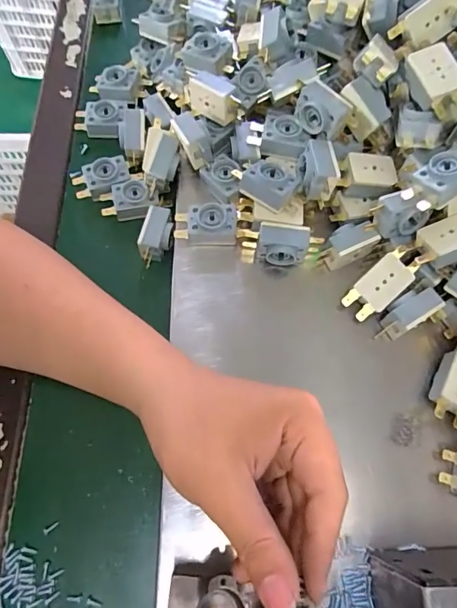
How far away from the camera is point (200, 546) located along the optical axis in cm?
27.0

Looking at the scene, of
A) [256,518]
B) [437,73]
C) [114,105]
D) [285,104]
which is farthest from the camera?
[114,105]

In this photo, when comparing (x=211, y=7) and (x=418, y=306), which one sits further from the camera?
(x=211, y=7)

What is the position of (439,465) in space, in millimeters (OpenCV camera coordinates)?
(142, 109, 295)

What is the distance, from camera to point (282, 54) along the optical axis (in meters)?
0.345

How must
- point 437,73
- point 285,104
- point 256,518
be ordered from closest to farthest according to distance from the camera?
1. point 256,518
2. point 437,73
3. point 285,104

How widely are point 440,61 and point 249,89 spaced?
0.141m

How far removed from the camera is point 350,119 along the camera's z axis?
313 mm

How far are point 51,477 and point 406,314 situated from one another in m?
0.270

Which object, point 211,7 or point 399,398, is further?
point 211,7

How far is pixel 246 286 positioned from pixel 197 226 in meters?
0.058

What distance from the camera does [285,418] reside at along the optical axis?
0.683ft

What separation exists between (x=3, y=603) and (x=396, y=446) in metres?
0.272

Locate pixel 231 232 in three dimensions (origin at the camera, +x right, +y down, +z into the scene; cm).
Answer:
(0.2, -5.4, 33.0)

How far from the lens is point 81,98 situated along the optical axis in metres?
0.416

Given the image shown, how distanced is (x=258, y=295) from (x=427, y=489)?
0.575 feet

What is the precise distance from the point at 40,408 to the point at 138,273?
0.421 ft

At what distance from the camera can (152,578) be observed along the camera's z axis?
0.278 m

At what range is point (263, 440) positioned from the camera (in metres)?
0.208

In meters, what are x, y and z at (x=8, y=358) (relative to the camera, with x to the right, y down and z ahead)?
(-0.150, 0.037, 0.297)

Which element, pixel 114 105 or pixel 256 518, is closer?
pixel 256 518

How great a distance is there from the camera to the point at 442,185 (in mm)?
283

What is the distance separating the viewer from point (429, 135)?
0.300 m
